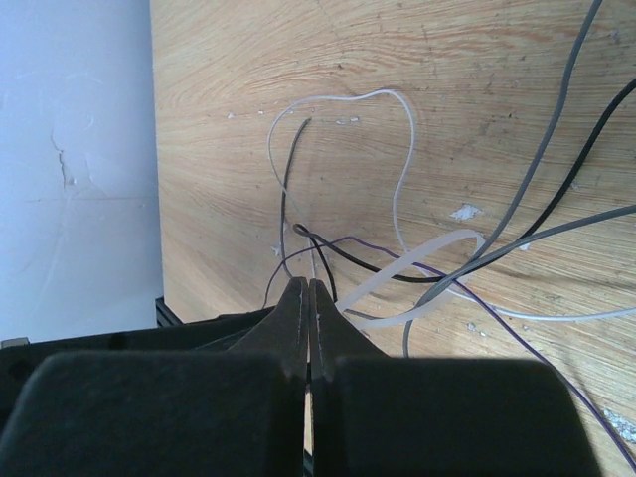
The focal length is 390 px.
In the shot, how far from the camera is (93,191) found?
654 mm

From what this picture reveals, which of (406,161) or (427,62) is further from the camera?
(406,161)

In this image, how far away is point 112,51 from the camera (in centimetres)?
63.3

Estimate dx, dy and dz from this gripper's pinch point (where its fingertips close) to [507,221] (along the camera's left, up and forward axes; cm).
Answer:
(-9.9, 2.8, 4.5)

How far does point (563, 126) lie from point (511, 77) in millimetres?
36

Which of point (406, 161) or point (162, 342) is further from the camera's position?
point (406, 161)

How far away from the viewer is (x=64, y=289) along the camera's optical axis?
65.4 centimetres

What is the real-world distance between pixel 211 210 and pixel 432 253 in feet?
1.113

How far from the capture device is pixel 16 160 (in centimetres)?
58.2

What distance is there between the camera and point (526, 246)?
18.8 centimetres

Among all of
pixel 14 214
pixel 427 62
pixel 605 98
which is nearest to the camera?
pixel 605 98

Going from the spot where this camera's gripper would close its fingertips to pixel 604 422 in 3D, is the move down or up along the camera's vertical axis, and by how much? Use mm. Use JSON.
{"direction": "down", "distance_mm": 62}

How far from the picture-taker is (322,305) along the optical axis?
0.365 ft

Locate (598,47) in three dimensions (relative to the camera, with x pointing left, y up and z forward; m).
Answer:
(-0.112, 0.078, 0.155)

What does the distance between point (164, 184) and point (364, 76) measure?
48.3cm

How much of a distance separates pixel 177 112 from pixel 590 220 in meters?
0.541

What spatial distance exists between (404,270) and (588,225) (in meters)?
0.108

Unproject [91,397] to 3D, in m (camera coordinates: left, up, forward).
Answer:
(0.019, -0.013, 0.031)

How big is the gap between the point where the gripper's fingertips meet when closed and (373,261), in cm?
13.2

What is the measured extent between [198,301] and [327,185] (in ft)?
1.148

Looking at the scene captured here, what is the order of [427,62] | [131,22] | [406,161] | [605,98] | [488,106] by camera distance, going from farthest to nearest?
[131,22], [406,161], [427,62], [488,106], [605,98]

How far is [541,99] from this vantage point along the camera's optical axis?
0.572 feet

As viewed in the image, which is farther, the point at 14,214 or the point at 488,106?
the point at 14,214

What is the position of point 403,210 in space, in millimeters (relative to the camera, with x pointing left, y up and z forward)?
(-53, 19, 247)

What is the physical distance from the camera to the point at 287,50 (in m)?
0.327

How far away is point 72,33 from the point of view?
0.594 meters

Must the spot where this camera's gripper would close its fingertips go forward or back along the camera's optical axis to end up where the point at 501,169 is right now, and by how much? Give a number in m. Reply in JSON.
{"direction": "forward", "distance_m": 0.044}
